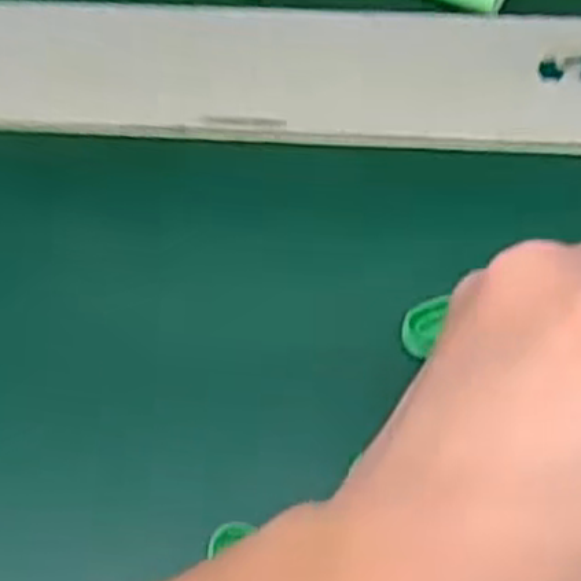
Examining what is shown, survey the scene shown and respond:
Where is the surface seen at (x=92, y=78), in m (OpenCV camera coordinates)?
(-0.065, -0.070, 0.343)

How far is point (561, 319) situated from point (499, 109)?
0.528 ft

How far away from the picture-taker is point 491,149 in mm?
320

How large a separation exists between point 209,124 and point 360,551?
0.180 meters

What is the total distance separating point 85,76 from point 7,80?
2.6cm

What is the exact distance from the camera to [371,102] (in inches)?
13.07

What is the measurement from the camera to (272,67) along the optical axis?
0.342 metres

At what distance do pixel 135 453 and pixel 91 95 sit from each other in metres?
0.120

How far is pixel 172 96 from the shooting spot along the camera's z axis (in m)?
0.338

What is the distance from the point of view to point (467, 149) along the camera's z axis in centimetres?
32.2

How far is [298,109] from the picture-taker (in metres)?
0.331

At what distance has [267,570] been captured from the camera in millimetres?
195

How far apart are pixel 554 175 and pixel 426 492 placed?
16.0 cm

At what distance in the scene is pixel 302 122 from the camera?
0.329 metres

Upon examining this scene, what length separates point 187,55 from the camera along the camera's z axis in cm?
34.8

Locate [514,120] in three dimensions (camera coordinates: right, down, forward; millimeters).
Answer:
(72, -55, 323)

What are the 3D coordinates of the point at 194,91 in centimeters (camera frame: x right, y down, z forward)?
(-3.1, -6.5, 33.9)

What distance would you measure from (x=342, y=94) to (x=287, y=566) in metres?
0.185

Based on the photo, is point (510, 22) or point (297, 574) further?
point (510, 22)
